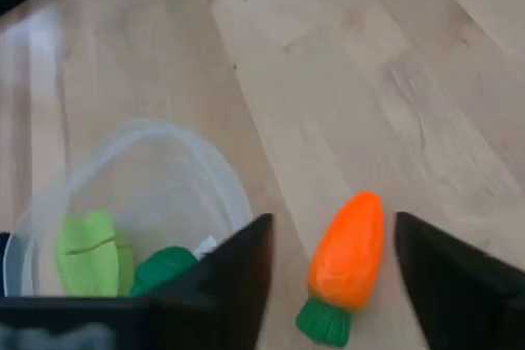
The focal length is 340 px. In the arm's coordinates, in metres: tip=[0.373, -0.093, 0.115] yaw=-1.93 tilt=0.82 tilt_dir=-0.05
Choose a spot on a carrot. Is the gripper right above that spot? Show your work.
Carrot: at (347, 253)
Going straight down, the gripper lands at: (370, 263)
Gap right in the picture ~ -0.012 m
Gap up in the picture ~ 0.005 m
Picture right, in the arm's axes = (cos(yaw), sin(yaw)) = (cos(-1.93), sin(-1.93)) = (-0.352, -0.936)
Picture up, in the arm's axes = (-sin(yaw), cos(yaw)) = (0.936, -0.352)
Move = gap right * picture right + gap up * picture up = -0.012 * (-0.352, -0.936) + 0.005 * (0.936, -0.352) = (0.009, 0.009) m
Goal = tip + move = (0.373, -0.093) + (0.009, 0.009) = (0.382, -0.084) m
Distance to move = sqrt(0.009**2 + 0.009**2) = 0.013 m
Lined up (within 0.02 m)? 0.013 < 0.02, so yes
